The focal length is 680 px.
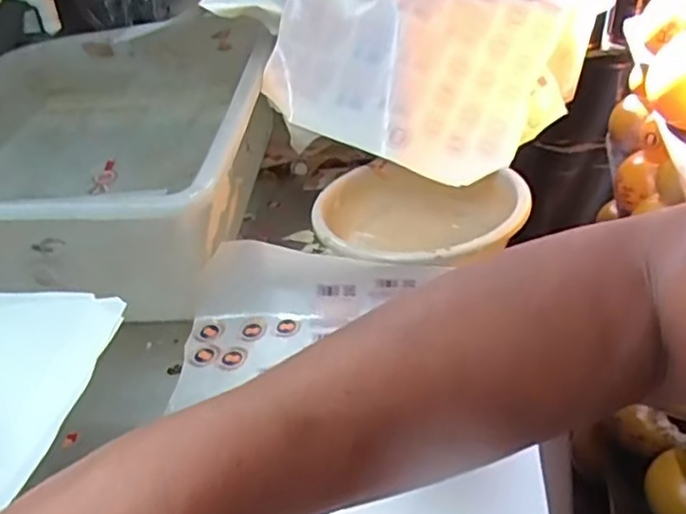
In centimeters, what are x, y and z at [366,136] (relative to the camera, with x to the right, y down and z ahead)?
(2.3, -11.7, 65.7)

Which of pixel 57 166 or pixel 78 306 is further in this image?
pixel 57 166

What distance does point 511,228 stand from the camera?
22.26 inches

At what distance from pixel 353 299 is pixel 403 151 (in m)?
0.156

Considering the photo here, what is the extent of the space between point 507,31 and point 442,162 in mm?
159

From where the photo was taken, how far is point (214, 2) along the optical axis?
0.698 metres

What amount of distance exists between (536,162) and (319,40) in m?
0.828

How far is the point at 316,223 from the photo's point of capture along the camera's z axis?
24.17 inches

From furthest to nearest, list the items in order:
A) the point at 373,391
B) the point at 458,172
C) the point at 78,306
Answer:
the point at 458,172
the point at 78,306
the point at 373,391

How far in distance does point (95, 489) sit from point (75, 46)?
85.5cm

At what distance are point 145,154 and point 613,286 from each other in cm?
61.1

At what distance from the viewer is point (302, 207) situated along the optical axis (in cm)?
78.2

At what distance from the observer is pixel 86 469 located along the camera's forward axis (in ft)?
0.608

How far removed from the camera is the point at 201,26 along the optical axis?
0.887m

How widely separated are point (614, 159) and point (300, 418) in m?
0.933

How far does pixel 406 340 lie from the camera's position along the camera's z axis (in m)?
0.223

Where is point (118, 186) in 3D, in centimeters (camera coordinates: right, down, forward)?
(-23.7, -7.5, 71.3)

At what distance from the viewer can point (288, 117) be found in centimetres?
71.1

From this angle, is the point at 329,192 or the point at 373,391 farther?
the point at 329,192

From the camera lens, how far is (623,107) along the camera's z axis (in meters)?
0.986

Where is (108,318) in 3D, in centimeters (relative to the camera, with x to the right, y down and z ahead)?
(-14.7, 3.8, 42.4)

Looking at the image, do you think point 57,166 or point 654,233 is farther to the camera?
point 57,166

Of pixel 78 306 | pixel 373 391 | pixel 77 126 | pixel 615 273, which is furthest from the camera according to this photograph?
pixel 77 126
